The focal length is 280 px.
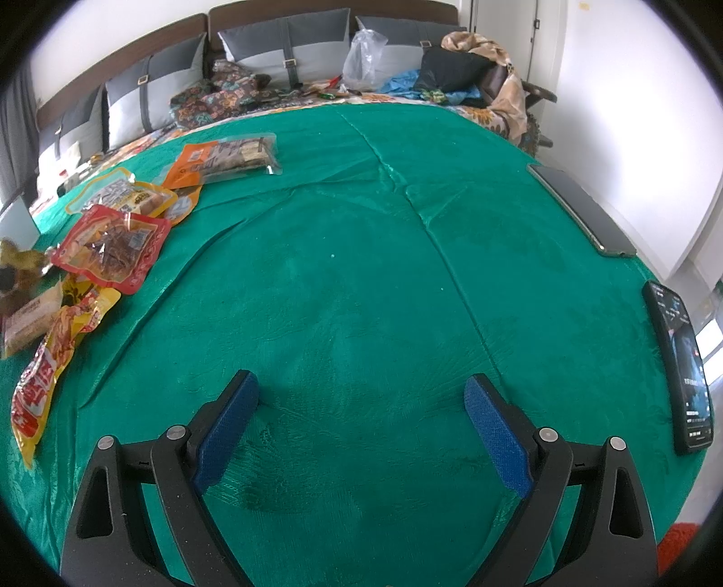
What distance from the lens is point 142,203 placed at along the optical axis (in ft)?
0.626

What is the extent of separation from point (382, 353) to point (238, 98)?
1025mm

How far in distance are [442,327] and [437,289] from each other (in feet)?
0.085

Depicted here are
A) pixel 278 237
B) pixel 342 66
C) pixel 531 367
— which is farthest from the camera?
pixel 342 66

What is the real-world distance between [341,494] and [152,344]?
0.131 metres

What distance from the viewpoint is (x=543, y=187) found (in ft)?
0.838

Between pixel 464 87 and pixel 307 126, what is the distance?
0.968 meters

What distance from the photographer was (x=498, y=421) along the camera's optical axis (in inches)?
3.11

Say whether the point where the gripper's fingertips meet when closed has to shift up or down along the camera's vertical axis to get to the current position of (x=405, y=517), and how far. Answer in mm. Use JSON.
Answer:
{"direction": "down", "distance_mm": 49}

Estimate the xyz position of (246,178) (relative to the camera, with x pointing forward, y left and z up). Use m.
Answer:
(0.247, 0.112, 0.121)

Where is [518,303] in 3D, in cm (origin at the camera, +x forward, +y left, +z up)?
(15.1, -9.8, -0.3)

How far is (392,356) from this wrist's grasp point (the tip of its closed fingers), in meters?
0.018

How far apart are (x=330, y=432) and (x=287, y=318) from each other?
64 millimetres

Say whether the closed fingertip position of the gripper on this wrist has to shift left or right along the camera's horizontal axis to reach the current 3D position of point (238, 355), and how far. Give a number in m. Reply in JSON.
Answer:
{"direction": "left", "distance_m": 0.061}

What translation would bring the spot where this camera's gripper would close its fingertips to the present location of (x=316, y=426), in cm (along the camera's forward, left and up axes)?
(-2.0, 1.9, -1.8)

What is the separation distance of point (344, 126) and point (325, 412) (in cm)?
38.4

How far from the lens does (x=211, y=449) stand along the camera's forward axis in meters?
0.066

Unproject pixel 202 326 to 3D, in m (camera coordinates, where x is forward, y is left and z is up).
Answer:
(0.139, 0.087, -0.016)

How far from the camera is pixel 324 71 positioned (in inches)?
36.01

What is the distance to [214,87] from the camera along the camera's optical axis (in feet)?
2.774

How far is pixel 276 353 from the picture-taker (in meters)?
0.131

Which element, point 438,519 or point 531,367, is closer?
point 438,519

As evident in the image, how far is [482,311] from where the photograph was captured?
0.483 ft

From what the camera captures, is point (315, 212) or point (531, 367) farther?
point (315, 212)

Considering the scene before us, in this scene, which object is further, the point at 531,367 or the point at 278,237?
the point at 278,237

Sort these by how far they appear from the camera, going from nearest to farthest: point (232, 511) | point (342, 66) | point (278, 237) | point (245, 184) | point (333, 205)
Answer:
point (232, 511) → point (278, 237) → point (333, 205) → point (245, 184) → point (342, 66)

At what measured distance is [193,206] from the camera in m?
0.215
